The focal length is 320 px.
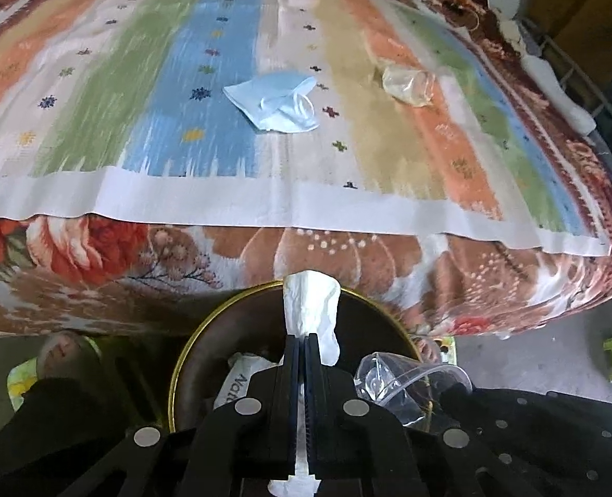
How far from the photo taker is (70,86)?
0.261 m

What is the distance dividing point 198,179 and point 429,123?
33.4cm

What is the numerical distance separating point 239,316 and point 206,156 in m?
0.148

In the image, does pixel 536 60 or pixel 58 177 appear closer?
pixel 58 177

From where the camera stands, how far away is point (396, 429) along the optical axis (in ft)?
0.218

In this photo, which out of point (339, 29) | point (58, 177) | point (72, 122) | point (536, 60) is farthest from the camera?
point (536, 60)

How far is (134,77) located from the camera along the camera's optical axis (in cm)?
29.0

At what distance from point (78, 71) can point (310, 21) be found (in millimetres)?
382

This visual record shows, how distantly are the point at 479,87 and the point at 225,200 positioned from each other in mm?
639

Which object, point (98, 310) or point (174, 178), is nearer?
point (174, 178)

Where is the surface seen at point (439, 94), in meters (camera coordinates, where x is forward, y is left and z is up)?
(0.467, -0.226, 0.264)

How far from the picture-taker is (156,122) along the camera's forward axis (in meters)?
0.266

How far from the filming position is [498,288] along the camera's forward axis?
1.144 ft

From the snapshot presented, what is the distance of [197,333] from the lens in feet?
0.816

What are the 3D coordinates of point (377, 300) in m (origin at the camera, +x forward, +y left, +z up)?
(0.324, -0.074, -0.054)

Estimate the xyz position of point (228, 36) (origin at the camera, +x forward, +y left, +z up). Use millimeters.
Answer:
(378, 109, 308)

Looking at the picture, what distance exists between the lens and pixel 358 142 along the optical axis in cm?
32.7

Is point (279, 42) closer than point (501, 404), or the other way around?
point (501, 404)

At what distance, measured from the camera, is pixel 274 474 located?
61 mm

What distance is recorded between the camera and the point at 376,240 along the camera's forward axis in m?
0.284

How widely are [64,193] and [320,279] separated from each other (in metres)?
0.225

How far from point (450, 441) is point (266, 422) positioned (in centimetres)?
4.7

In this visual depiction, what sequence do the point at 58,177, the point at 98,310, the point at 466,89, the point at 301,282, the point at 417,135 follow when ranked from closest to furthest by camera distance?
the point at 301,282 → the point at 58,177 → the point at 98,310 → the point at 417,135 → the point at 466,89
